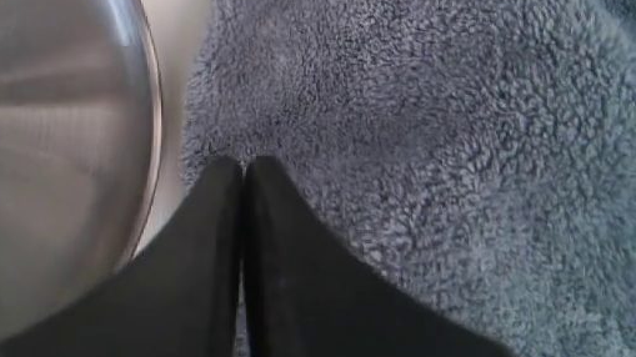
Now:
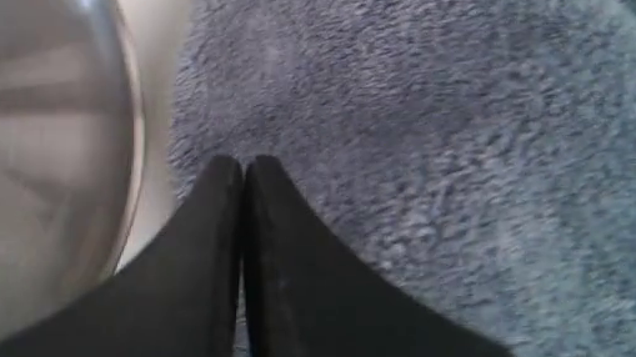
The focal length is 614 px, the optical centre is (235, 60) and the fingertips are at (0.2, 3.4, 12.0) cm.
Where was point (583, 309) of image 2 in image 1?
[551, 320]
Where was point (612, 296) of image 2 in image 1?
[579, 309]
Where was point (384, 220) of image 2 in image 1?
[365, 227]
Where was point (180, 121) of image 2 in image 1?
[192, 122]
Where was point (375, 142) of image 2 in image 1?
[368, 152]
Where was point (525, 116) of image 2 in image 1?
[508, 135]
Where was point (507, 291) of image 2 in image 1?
[477, 299]
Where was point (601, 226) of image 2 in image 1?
[572, 243]
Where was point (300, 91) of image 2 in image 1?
[305, 98]
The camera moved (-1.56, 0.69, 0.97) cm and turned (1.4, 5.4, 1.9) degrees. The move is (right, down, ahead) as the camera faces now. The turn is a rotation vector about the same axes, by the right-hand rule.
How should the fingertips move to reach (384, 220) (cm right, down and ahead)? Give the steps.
Same point in image 1: (365, 227)
Lens distortion: small
Corrected for the turn = (365, 227) rotated by (-1.4, -5.4, -1.9) degrees = (312, 237)
Parallax in x = 312 - 384 = -72 px
Pixels from centre = 312 - 235 = 77 px
Depth = (focal length * move right - pixels from centre * move ahead) / parallax = (614 * (-1.56) - 77 * 0.97) / (-72) = (-957.84 - 74.69) / (-72) = -1032.53 / (-72) = 14.3 cm
Right of the camera = (x - centre x) * depth / focal length = (384 - 235) * 14.3 / 614 = 3.5 cm
Down from the camera = (y - centre y) * depth / focal length = (220 - 60) * 14.3 / 614 = 3.7 cm
Offset = (right, down, depth) - fingertips = (3.5, 3.7, 14.3) - (0.2, 3.4, 12.0) = (3.3, 0.3, 2.3) cm
Is that point where the fingertips would close? no
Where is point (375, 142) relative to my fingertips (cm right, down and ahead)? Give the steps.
Same point in image 1: (368, 152)
Lens distortion: small
Corrected for the turn = (368, 152) rotated by (-1.4, -5.4, -1.9) degrees = (312, 162)
Parallax in x = 312 - 375 = -63 px
Pixels from centre = 312 - 235 = 77 px
Depth = (focal length * move right - pixels from centre * move ahead) / parallax = (614 * (-1.56) - 77 * 0.97) / (-63) = (-957.84 - 74.69) / (-63) = -1032.53 / (-63) = 16.4 cm
Right of the camera = (x - centre x) * depth / focal length = (375 - 235) * 16.4 / 614 = 3.7 cm
Down from the camera = (y - centre y) * depth / focal length = (142 - 60) * 16.4 / 614 = 2.2 cm
Offset = (right, down, depth) - fingertips = (3.7, 2.2, 16.4) - (0.2, 3.4, 12.0) = (3.5, -1.2, 4.4) cm
Is that point where the fingertips would close? no
